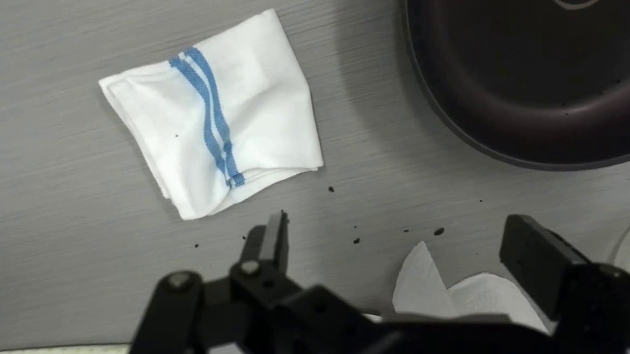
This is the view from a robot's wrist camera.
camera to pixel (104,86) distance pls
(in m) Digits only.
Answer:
0.345
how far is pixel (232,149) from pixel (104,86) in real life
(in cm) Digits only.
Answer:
12.1
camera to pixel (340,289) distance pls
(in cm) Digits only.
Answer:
46.0
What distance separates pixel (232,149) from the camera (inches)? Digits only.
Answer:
14.0
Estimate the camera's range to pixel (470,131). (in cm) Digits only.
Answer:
30.2
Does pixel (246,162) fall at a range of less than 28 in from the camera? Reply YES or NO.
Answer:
YES.
